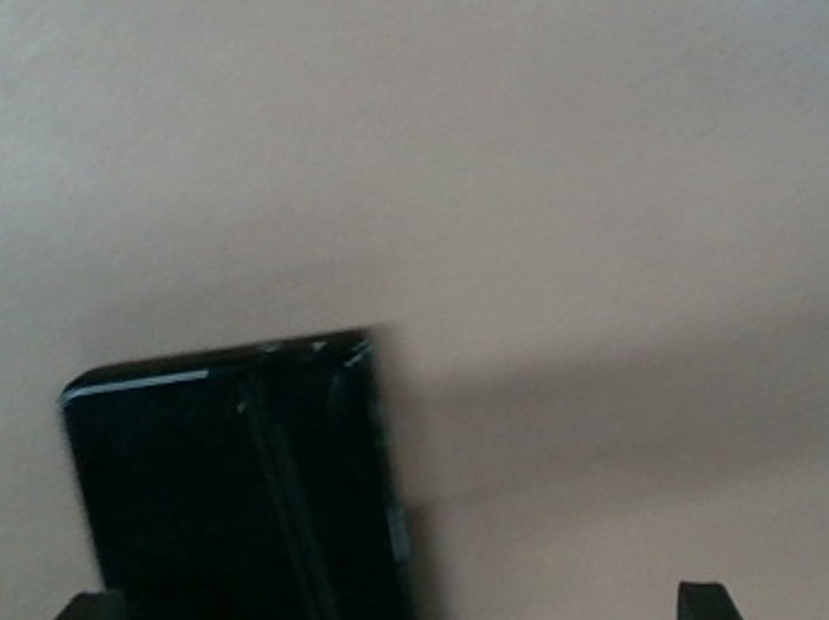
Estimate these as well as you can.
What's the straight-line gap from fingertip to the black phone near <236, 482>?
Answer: 62 mm
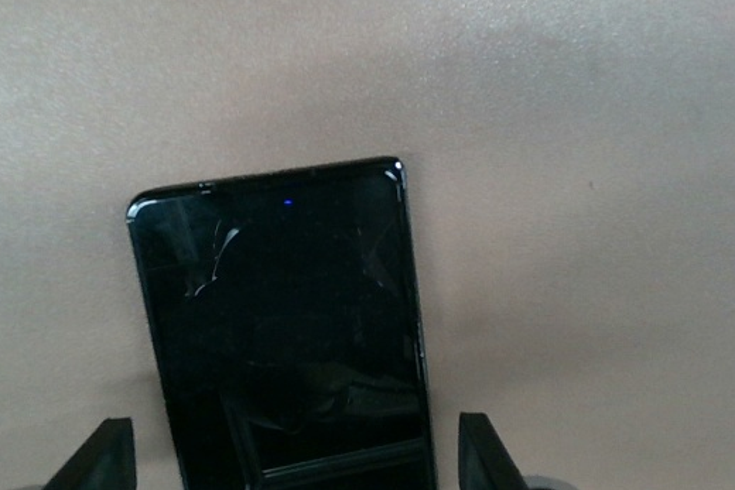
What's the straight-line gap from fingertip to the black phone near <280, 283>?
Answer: 51 mm
